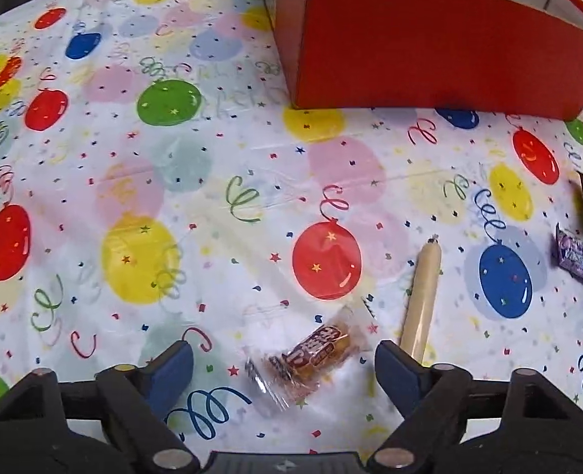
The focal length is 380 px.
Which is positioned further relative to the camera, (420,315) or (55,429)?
(420,315)

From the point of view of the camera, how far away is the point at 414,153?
0.23 meters

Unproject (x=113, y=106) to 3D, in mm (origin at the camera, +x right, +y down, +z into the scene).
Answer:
(-123, -93, 234)

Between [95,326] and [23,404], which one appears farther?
[95,326]

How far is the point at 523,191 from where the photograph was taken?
22.7cm

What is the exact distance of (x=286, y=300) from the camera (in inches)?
7.03

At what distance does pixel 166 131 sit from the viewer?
22.4 centimetres

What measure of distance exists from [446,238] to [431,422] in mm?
150

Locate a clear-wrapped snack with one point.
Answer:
(313, 355)

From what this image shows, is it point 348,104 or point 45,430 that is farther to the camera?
point 348,104

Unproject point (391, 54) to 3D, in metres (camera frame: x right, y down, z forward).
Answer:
(0.060, -0.110, 0.204)

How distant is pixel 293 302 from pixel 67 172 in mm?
160

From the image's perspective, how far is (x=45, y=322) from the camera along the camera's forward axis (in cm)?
16.1

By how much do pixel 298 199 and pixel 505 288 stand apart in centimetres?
13.0

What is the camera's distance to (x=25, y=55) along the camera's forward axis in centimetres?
26.9

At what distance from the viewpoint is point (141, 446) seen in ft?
0.20

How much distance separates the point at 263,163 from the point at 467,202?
0.13 metres

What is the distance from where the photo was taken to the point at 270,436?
0.15 m
